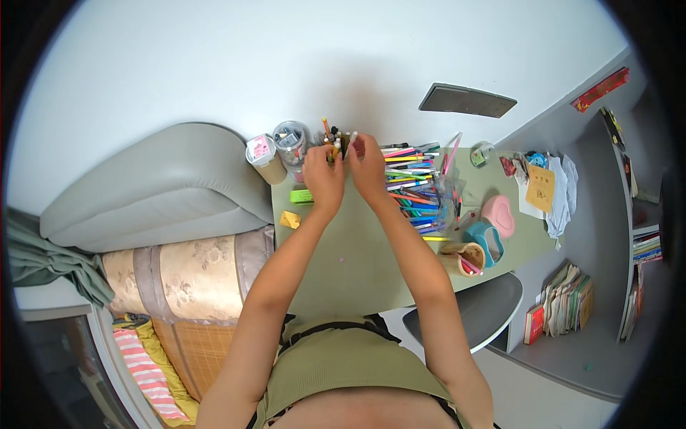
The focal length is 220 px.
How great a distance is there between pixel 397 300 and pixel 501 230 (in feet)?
1.263

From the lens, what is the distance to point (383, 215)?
0.400 m

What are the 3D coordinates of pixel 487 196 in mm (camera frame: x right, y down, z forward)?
(493, -69, 619)

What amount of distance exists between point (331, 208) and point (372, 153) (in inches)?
5.04

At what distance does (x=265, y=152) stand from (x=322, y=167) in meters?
0.125

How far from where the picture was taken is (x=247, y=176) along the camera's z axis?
457 millimetres

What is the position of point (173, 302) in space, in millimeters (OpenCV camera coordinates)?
(-722, 367, 680)

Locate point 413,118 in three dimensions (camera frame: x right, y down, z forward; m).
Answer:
(0.172, -0.232, 0.465)

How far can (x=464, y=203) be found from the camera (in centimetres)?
60.6

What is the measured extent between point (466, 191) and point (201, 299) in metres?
1.040

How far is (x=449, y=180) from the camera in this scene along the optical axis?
0.602 meters

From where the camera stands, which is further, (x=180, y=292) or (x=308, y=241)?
(x=180, y=292)

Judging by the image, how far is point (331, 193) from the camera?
0.399 m

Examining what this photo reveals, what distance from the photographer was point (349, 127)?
47.8 cm

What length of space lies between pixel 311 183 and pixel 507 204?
59.0 centimetres

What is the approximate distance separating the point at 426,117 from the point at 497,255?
43.1 cm

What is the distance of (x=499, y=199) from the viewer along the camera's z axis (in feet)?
1.789

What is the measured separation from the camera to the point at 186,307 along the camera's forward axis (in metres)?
0.702

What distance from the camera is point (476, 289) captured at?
638 mm
